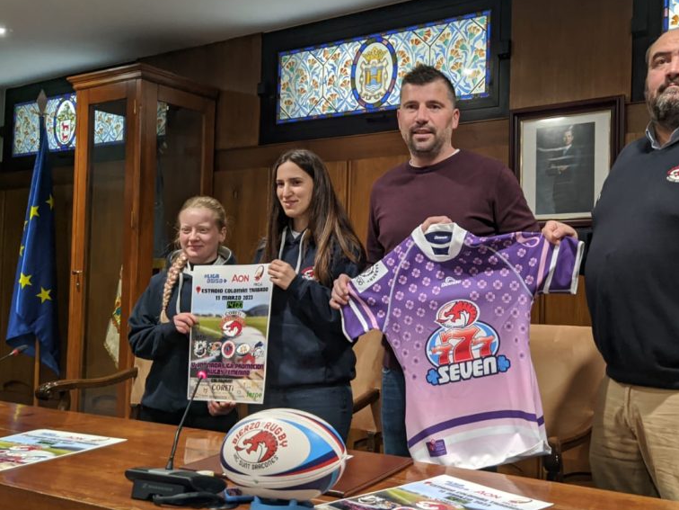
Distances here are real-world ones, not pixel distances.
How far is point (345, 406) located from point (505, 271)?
652 mm

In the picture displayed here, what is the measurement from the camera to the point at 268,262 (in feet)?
7.88

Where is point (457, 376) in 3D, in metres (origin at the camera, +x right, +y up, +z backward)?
(0.34, -0.35, -2.09)

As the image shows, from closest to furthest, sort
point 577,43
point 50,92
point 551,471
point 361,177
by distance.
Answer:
point 551,471
point 577,43
point 361,177
point 50,92

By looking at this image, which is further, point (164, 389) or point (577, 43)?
point (577, 43)

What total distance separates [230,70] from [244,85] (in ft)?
0.64

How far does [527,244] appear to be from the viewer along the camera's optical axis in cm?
209

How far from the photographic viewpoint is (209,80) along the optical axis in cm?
538

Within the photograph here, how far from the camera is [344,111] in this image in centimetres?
469

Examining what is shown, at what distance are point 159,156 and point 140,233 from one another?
55 cm

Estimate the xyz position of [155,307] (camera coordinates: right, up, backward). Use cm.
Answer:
(-61, -18, -253)

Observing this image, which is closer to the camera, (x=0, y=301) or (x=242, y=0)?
(x=242, y=0)

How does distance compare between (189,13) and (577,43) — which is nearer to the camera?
(577,43)

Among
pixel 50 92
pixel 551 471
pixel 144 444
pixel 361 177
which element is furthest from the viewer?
pixel 50 92

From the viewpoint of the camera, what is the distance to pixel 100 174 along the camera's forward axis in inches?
203

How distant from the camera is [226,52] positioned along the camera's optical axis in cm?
529

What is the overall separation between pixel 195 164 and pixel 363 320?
3.34 metres

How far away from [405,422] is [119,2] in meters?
3.63

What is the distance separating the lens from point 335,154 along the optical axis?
4.67m

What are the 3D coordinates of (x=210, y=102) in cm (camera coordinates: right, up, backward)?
(-90, 107, -527)

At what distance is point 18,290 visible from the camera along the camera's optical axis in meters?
5.69

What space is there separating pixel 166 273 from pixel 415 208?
902 millimetres

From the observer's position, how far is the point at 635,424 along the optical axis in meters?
1.79
